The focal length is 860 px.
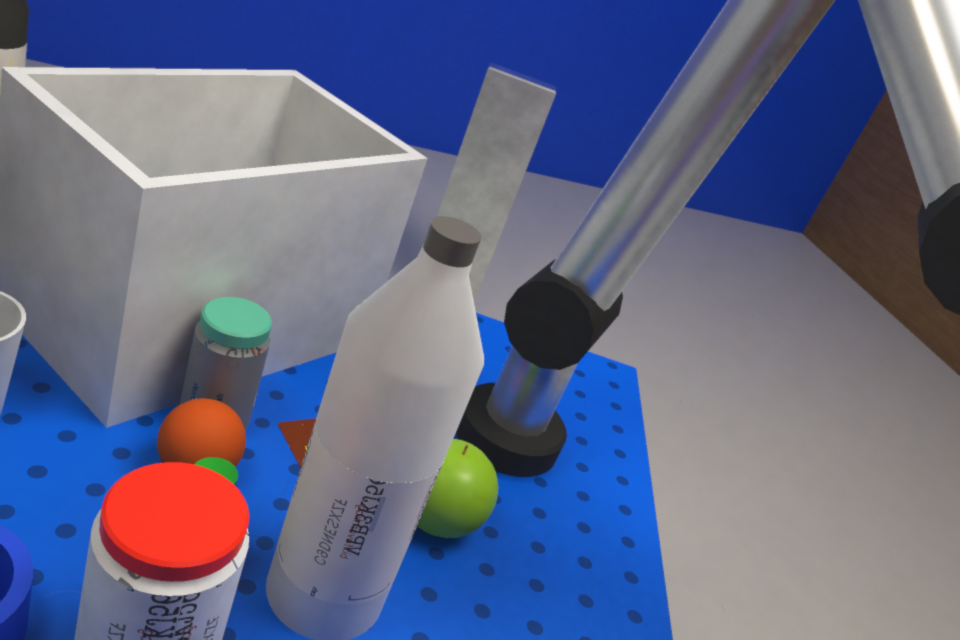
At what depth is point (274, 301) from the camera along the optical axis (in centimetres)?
77.4

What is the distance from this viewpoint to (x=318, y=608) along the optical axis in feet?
1.926

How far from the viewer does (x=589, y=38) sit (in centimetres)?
327.7

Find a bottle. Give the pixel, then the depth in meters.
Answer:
[379,440], 0.513 meters

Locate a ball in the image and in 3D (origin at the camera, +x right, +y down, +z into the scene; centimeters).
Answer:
(201, 433), at (-20.9, 8.5, 64.9)

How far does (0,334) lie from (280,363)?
0.246m

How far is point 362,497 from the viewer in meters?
0.535

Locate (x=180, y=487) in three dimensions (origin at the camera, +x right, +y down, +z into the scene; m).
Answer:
(-0.169, 0.095, 0.487)

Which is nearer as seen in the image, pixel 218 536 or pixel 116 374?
pixel 218 536

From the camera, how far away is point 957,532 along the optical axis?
2300 millimetres

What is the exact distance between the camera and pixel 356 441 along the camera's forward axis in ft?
1.698

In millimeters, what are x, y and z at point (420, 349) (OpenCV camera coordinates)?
(-34, 17, 490)

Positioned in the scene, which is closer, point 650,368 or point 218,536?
point 218,536

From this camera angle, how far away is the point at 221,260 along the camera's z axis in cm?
69.4

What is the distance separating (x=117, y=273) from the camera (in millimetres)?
641

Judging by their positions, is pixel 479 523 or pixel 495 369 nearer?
pixel 479 523

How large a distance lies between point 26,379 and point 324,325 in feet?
0.870

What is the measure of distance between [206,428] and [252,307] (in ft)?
0.367

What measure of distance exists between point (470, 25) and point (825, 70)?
156.5 cm
